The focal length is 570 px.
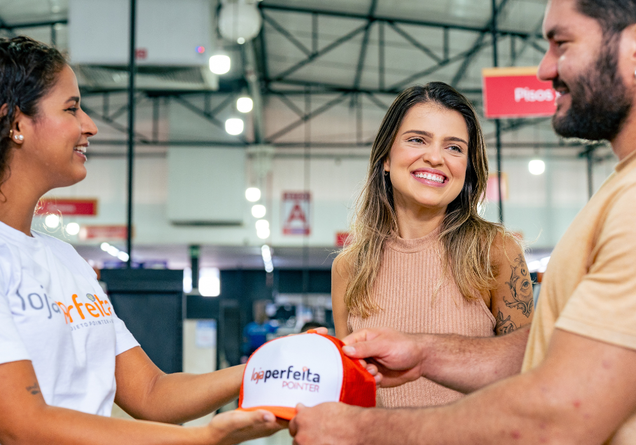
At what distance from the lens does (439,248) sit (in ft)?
6.63

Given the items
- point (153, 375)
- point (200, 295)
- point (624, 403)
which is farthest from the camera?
point (200, 295)

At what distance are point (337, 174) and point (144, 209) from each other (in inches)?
211

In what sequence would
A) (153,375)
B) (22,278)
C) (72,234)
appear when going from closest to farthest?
(22,278), (153,375), (72,234)

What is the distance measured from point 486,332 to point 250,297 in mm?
18633

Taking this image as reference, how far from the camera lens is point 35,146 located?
143 cm

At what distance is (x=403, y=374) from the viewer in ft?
5.55

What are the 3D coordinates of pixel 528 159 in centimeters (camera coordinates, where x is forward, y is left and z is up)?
(1611, -592, 178)

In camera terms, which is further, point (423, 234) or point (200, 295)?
point (200, 295)

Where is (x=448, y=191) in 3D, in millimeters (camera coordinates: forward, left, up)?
(1994, -453, 108)

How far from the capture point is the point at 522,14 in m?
10.7

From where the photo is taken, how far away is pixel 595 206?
107 cm

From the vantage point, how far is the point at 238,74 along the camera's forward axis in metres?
14.2

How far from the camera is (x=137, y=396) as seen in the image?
174 centimetres

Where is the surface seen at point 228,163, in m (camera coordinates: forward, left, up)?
(14.86, 2.34, 1.54)

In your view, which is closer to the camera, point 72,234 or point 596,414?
point 596,414

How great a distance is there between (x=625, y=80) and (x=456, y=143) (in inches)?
38.5

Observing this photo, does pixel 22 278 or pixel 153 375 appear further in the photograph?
pixel 153 375

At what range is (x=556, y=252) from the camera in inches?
45.4

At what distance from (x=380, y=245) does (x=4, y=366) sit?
1306 mm

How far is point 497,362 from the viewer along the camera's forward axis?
5.32ft

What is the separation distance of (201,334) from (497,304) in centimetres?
565

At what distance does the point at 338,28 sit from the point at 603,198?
459 inches
